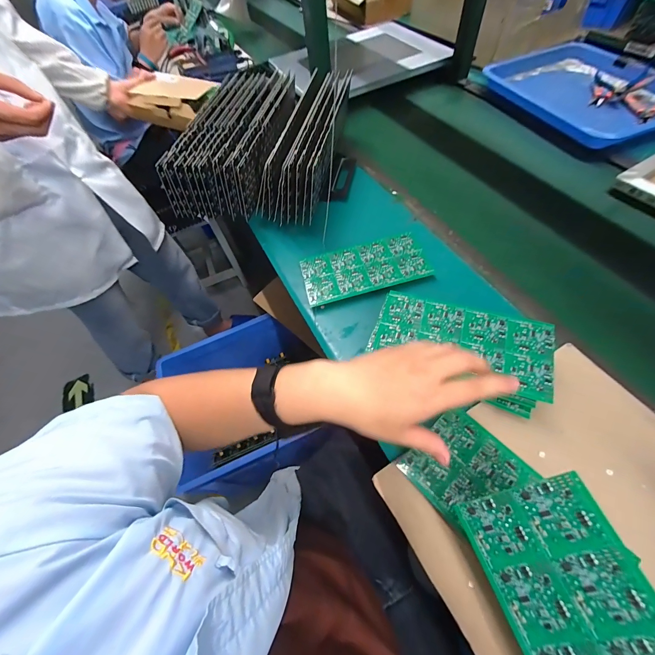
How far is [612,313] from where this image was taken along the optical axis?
20.17 inches

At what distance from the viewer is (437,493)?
0.35 m

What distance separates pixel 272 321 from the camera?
100.2 cm

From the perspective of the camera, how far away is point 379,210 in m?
0.62

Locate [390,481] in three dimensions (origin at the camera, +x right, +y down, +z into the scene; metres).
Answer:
(0.080, 0.197, 0.385)

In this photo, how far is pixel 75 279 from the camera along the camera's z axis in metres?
0.71

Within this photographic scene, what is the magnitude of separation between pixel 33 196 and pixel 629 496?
40.84 inches

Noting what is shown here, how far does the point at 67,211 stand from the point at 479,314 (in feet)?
2.67

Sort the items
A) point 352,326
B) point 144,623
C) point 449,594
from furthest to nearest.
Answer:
point 352,326, point 449,594, point 144,623

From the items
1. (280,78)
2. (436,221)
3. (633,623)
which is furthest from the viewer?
(280,78)

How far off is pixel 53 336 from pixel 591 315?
84.35 inches

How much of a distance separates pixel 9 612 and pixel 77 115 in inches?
62.69

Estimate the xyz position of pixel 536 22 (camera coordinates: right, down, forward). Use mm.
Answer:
(576, -840, 829)

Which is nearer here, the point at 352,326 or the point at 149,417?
the point at 149,417

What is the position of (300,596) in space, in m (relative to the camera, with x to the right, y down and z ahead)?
(-0.024, 0.243, 0.271)

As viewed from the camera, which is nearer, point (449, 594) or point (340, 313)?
point (449, 594)

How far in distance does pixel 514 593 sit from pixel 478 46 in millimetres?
1206

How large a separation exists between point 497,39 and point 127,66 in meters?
1.30

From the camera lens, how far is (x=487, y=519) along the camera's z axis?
289 mm

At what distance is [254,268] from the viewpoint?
1421 millimetres

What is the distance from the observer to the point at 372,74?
816mm

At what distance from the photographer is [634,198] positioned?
0.58m
